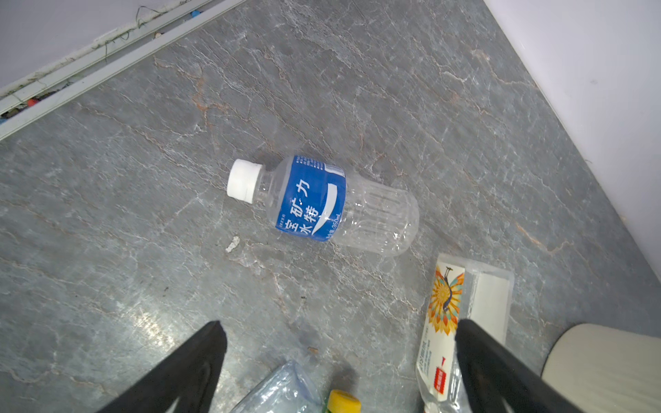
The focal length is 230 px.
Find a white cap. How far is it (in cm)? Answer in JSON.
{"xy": [244, 174], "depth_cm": 18.1}
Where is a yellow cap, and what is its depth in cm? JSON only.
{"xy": [341, 399], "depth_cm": 20.8}
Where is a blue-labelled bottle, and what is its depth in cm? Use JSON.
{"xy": [322, 204], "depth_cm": 17.9}
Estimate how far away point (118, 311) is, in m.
0.18
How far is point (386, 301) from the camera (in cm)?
25.5
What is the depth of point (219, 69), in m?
0.23
